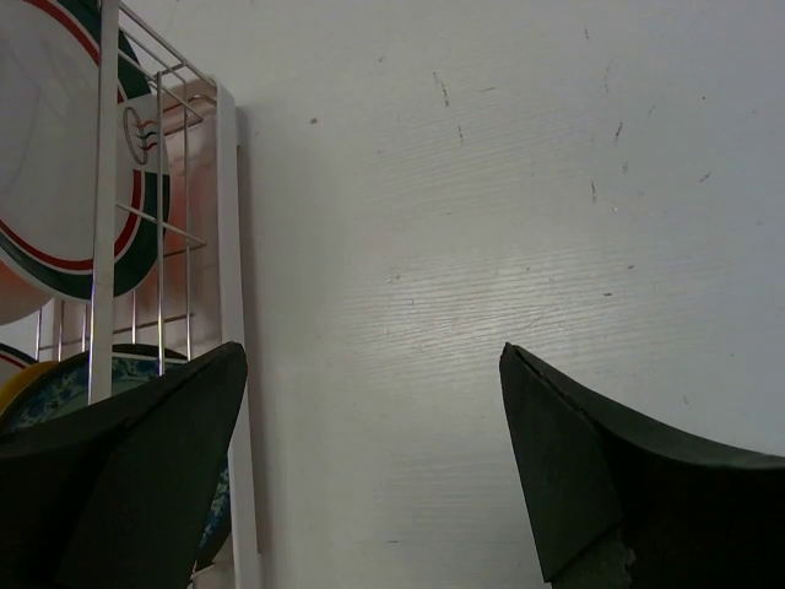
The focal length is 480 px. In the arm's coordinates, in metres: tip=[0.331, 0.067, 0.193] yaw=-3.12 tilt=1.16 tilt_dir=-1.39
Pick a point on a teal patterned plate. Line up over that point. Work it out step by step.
Teal patterned plate: at (55, 393)
Going straight down, the gripper lands at: (478, 389)
Error right in the image ≈ -0.229 m
Error up in the image ≈ -0.007 m
Image right, in the arm's axes = (cos(yaw), sin(yaw)) = (cos(-3.12), sin(-3.12)) = (-1.000, -0.022)
Image up, in the arm's axes = (-sin(yaw), cos(yaw)) = (0.022, -1.000)
Move = error right * image right + error up * image up = -0.229 * (-1.000, -0.022) + (-0.007) * (0.022, -1.000) = (0.229, 0.012) m
Target = tip + move = (0.331, 0.067) + (0.229, 0.012) = (0.560, 0.079) m
Distance to move = sqrt(0.229^2 + 0.012^2) = 0.229 m
Lined up before the move (within 0.02 m)? 0.229 >= 0.02, so no
